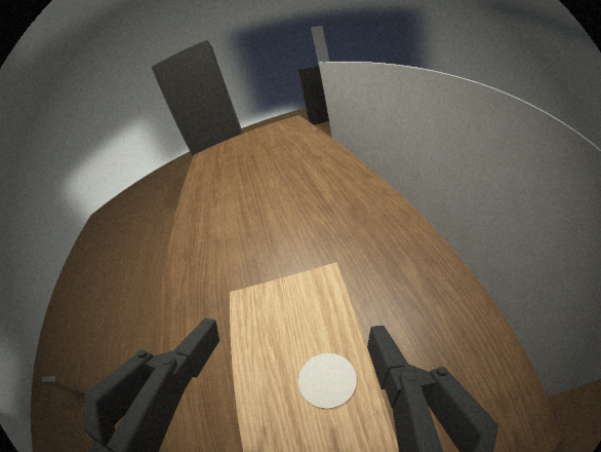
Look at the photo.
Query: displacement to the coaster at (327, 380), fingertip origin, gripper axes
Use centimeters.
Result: 3.5 centimetres to the right / 18.1 centimetres down / 13.8 centimetres forward
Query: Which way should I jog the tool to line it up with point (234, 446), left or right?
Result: left
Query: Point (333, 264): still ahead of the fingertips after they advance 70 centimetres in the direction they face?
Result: no
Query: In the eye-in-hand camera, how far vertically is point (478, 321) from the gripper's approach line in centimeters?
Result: 11.2 centimetres down
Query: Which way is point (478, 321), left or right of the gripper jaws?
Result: right
